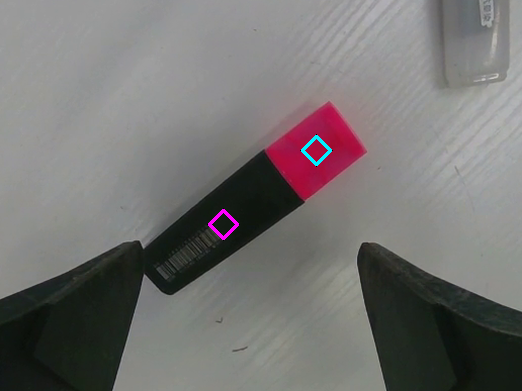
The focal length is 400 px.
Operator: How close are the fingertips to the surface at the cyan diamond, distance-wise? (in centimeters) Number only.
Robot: 4.6
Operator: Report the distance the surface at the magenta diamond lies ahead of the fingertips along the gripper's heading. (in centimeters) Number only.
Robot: 1.4
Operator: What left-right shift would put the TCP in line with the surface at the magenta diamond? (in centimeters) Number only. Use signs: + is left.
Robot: 1.2
